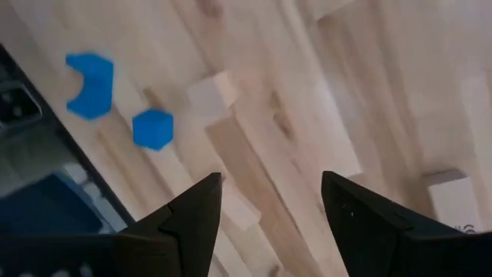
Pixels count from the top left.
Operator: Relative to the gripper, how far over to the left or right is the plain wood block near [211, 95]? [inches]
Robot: left: 1.8 in
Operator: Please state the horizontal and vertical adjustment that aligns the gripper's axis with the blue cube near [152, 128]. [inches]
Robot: left: 4.3 in / down: 0.8 in
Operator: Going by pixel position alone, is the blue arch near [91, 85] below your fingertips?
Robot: no
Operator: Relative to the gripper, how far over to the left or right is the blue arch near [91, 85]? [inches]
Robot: left: 7.2 in
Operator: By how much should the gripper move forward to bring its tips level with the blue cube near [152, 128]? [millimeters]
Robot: 139 mm
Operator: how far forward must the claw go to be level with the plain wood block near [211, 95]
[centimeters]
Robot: 11.8 cm
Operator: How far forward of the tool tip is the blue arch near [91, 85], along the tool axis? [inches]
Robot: 6.8 in
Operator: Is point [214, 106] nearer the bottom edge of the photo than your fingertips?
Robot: no
